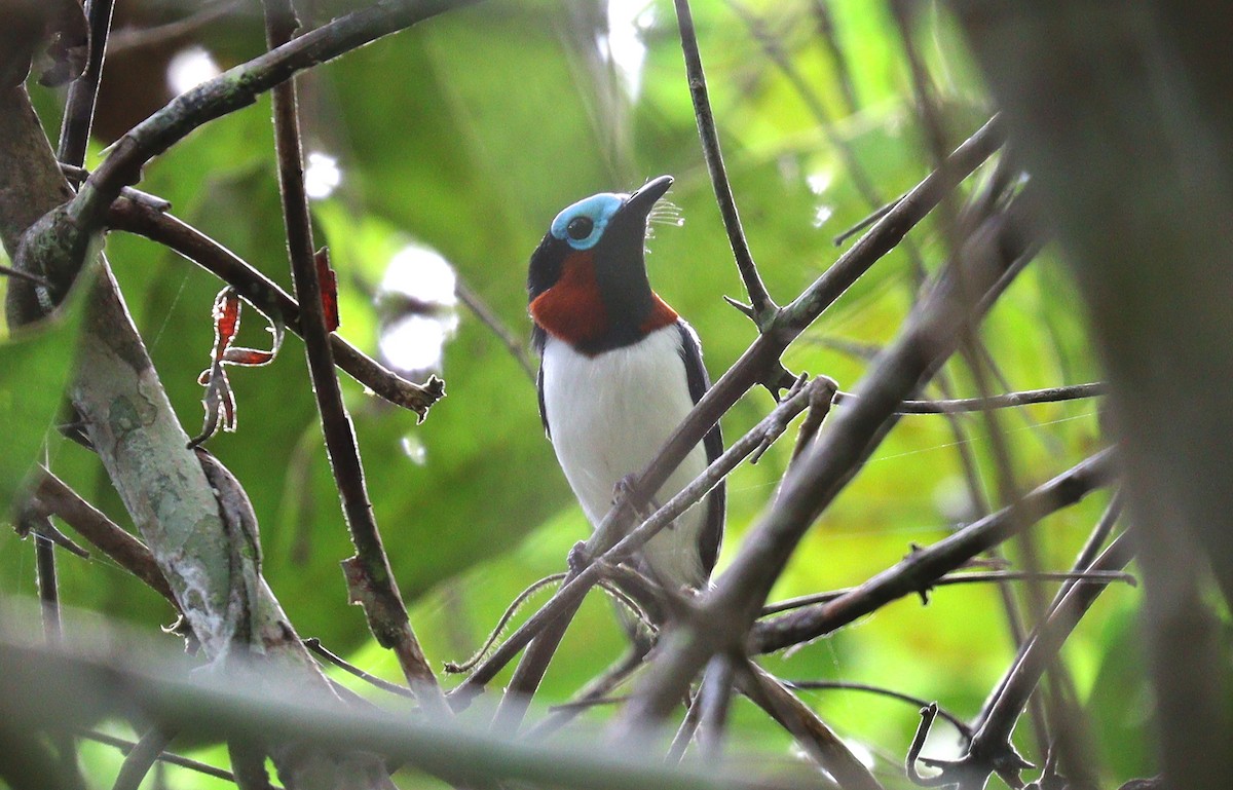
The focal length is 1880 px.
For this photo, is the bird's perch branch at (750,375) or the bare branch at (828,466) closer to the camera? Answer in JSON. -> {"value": "bare branch"}
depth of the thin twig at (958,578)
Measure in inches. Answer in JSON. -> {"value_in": 18.5}
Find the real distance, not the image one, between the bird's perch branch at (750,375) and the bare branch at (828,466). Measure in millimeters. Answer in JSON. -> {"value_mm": 113}
